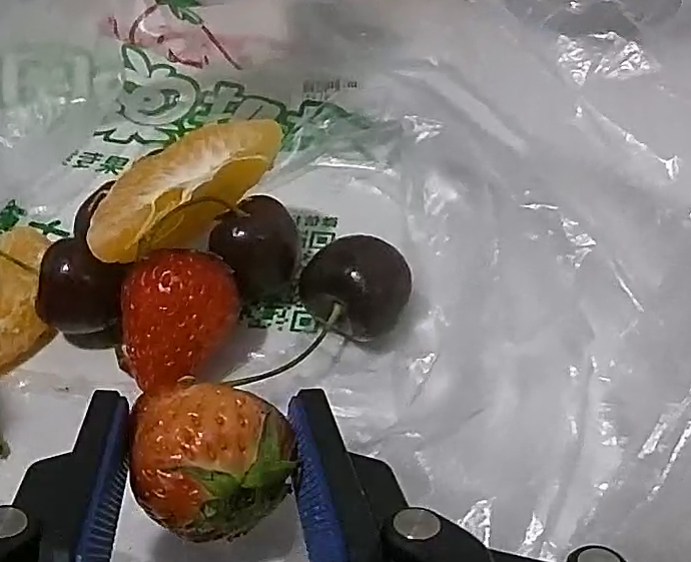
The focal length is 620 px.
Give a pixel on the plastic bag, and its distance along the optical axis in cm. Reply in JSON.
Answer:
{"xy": [567, 151], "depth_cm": 15.6}

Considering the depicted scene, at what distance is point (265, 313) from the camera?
0.178 meters

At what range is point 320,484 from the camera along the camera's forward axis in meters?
0.095

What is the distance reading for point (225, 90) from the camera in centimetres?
24.3

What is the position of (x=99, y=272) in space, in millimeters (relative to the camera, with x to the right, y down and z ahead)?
(-66, -2, 158)

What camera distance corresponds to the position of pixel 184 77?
242mm

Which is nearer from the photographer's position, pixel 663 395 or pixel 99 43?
pixel 663 395

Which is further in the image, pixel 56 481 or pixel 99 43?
pixel 99 43

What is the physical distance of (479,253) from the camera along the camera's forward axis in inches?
6.72

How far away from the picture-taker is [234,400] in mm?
111

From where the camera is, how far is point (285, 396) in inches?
6.24

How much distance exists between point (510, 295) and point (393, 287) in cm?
3.2

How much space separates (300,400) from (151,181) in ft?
0.255

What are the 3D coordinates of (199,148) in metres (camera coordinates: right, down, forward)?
(-0.040, -0.037, 0.165)

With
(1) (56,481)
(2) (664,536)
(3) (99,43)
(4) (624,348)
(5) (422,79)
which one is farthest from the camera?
(3) (99,43)

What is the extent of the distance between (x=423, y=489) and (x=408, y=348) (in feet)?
0.129

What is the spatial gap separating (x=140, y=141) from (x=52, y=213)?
52mm

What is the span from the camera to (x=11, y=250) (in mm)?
176
